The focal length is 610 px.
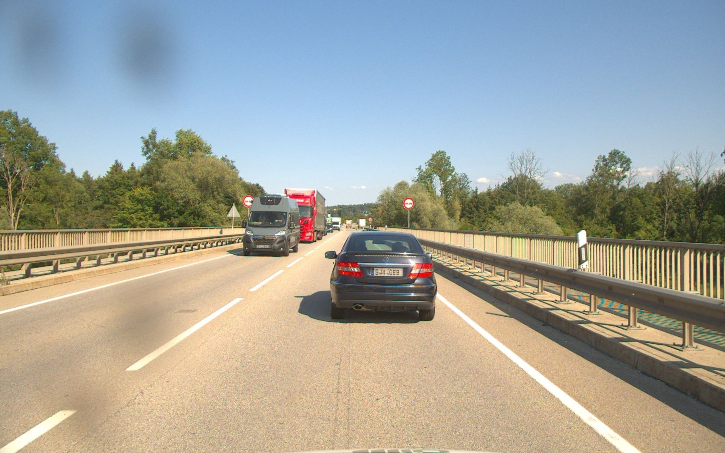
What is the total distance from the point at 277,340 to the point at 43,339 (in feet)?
9.77

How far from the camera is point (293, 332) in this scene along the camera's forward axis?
8683mm

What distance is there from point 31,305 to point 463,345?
307 inches

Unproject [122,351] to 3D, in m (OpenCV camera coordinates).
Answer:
(-2.92, 1.45, 7.23)

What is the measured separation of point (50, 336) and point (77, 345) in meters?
0.87

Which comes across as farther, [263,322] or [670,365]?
[263,322]

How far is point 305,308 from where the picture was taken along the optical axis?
1104 centimetres

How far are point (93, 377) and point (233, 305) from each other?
17.5ft

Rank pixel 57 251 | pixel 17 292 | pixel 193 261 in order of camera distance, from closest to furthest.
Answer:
pixel 17 292 < pixel 57 251 < pixel 193 261

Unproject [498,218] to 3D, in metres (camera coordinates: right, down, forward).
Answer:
(15.87, -0.52, 74.45)

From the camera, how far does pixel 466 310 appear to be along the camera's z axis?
10986 mm

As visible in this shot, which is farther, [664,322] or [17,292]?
[17,292]

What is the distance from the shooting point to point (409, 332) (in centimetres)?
859

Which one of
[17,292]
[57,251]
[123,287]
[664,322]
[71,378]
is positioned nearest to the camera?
[71,378]

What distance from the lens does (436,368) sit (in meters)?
6.53

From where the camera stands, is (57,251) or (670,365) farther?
(57,251)

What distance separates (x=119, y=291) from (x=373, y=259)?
7.19 meters

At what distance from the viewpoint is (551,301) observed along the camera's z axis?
10815 mm

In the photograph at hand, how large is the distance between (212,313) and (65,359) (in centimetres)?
358

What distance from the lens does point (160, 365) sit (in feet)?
21.5

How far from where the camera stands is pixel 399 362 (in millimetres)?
6787

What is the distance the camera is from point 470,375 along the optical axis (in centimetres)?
626

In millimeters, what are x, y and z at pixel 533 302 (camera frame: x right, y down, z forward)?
(2931, 1344, 10826)
